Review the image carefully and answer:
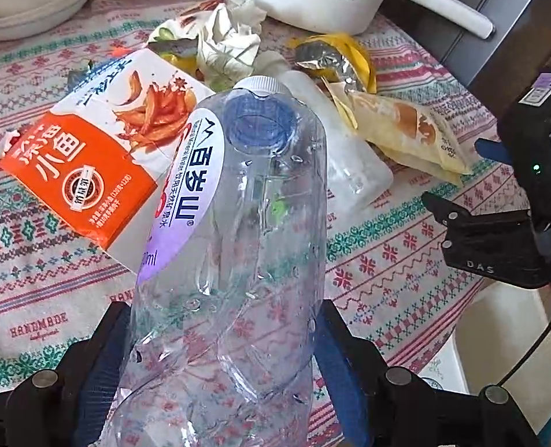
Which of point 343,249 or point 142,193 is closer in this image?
point 142,193

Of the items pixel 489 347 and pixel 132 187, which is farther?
pixel 489 347

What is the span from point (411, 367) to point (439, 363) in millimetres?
132

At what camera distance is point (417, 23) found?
597 millimetres

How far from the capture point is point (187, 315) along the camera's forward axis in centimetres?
9.1

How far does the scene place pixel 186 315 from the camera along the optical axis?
0.298ft

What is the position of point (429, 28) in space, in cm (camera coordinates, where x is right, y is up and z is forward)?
(31.6, 37.4, 58.1)

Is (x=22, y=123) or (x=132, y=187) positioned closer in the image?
(x=132, y=187)

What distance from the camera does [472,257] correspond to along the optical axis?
22.7 cm

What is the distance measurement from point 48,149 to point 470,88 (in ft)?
2.245

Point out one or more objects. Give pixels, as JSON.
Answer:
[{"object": "clear water bottle", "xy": [229, 290]}]

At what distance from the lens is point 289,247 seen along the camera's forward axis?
0.105 metres

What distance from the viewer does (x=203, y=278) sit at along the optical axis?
0.313 ft

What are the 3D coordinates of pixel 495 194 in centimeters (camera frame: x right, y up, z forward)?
(27.3, 3.4, 38.1)

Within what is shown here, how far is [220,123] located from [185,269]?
51 mm

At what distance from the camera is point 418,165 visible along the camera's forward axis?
0.299m

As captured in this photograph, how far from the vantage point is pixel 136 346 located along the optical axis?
88 mm

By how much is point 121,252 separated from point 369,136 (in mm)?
209
